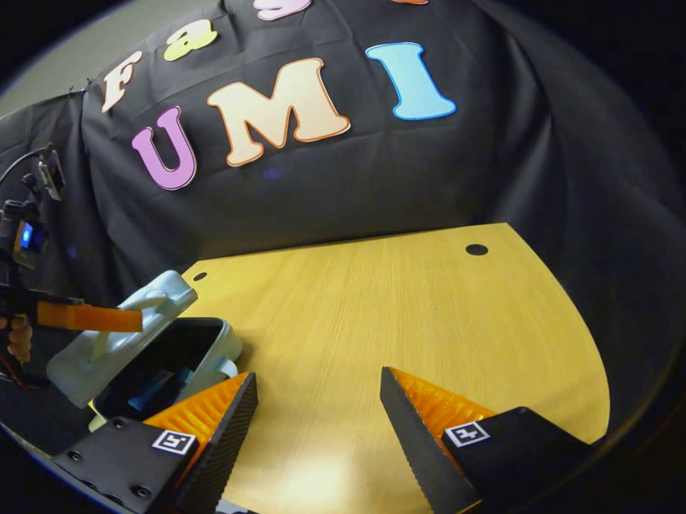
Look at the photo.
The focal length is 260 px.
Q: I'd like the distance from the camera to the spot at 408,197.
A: 69.3 cm
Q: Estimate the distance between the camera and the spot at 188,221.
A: 77.5 cm
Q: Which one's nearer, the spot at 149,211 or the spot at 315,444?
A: The spot at 315,444
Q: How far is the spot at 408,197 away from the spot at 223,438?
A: 72.4 cm
